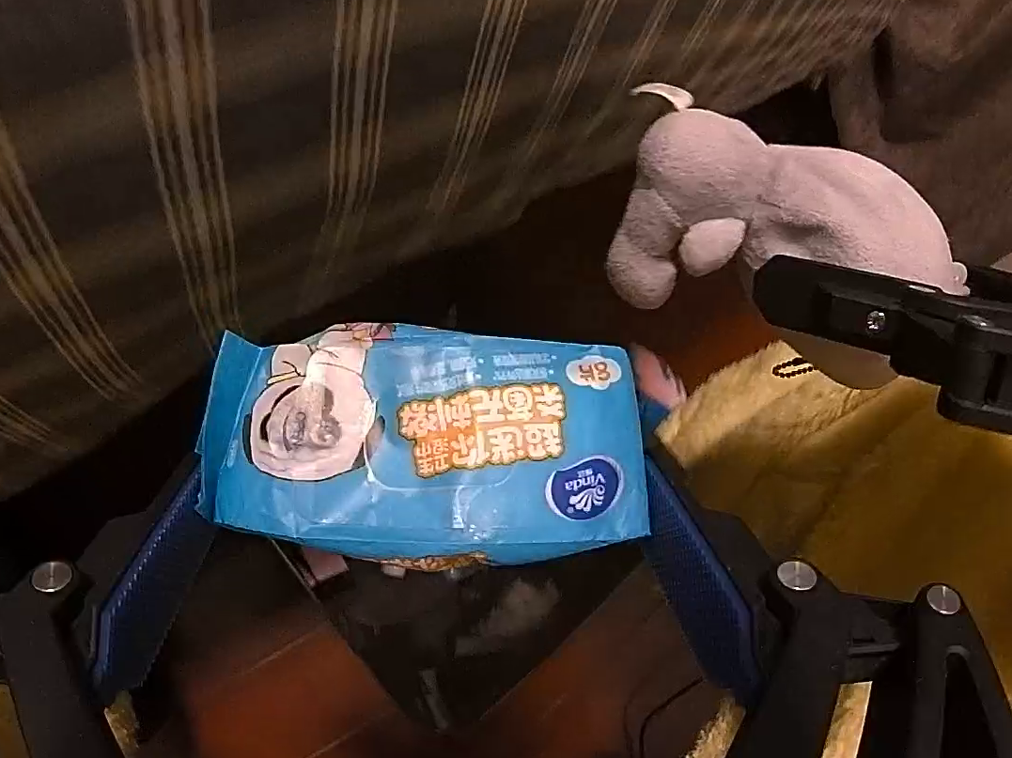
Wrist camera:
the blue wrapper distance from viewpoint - 0.102 metres
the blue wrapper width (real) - 0.043 metres
